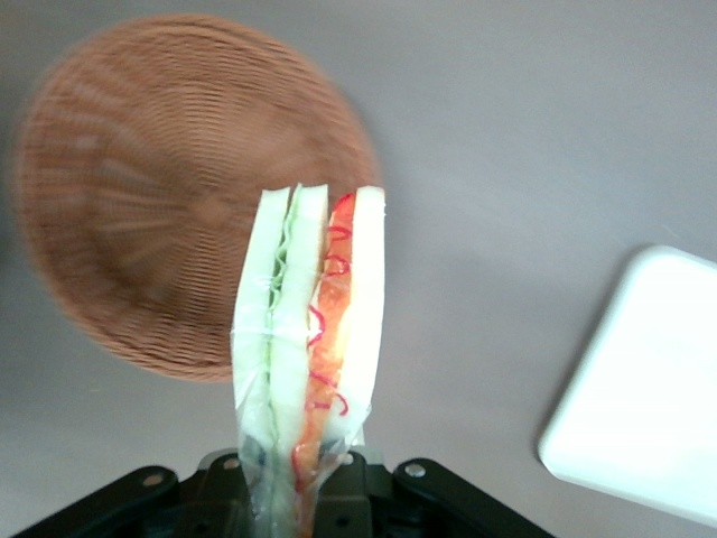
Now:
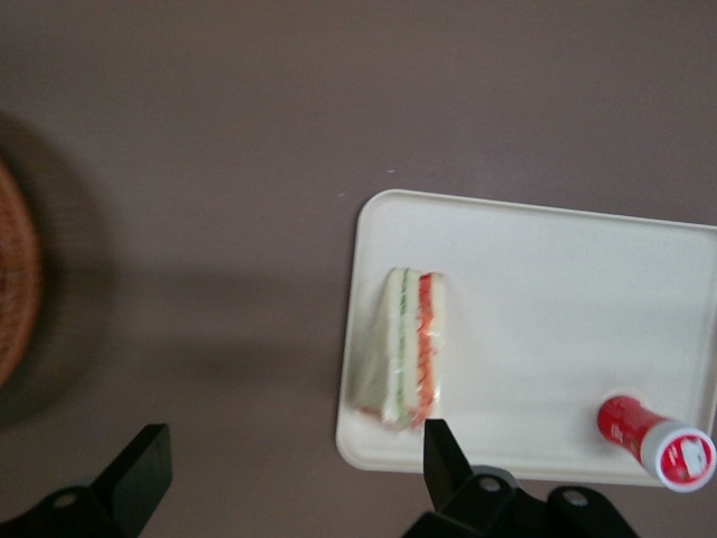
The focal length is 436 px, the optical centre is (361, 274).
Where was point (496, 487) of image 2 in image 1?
on the gripper
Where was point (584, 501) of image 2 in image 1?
on the gripper
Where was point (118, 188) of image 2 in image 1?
[435, 190]
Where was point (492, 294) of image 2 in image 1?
out of view
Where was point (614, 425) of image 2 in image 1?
out of view
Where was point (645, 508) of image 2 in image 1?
out of view
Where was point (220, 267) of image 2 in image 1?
[501, 284]
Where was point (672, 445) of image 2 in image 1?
out of view
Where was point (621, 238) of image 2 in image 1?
out of view
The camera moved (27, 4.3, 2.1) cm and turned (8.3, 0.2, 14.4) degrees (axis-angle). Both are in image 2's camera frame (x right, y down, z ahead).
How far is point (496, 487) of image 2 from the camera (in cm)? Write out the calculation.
Match in image 1: it moves with the camera, so can't triangulate
Depth by eye ≈ 10.2 cm
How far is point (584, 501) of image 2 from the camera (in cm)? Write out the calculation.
Match in image 1: it moves with the camera, so can't triangulate
Depth by eye ≈ 9.4 cm
